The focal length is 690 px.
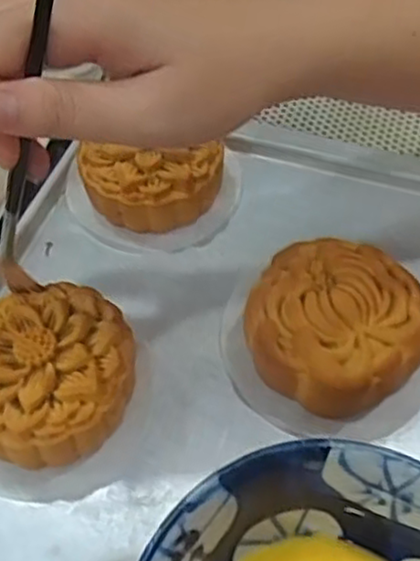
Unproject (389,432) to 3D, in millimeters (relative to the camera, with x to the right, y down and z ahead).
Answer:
(76, 64, 312)

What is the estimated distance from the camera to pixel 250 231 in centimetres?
37.1

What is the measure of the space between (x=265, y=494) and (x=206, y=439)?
0.100 m

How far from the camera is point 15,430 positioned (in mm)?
276

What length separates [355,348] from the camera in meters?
0.297

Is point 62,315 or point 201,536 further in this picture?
point 62,315

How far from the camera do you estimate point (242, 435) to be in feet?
1.009

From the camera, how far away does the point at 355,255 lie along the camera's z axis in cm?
32.0

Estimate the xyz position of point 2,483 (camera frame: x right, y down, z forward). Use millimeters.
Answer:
(-86, 83, 294)

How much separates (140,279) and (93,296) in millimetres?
46

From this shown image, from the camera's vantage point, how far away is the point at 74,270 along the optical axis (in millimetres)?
356

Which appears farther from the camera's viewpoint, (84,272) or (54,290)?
(84,272)

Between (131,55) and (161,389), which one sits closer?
(131,55)

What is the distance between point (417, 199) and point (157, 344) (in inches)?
6.49

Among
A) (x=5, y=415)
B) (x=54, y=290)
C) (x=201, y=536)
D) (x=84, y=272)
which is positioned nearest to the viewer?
(x=201, y=536)

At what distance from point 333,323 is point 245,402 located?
0.176ft

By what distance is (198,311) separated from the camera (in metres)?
0.341

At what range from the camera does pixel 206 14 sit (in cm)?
23.2

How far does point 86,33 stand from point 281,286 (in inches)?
5.76

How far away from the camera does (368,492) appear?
20.9 cm

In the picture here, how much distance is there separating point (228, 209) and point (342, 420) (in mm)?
127

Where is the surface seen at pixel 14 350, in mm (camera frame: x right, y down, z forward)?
(-81, 28, 289)

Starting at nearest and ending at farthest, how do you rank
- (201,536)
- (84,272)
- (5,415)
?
1. (201,536)
2. (5,415)
3. (84,272)
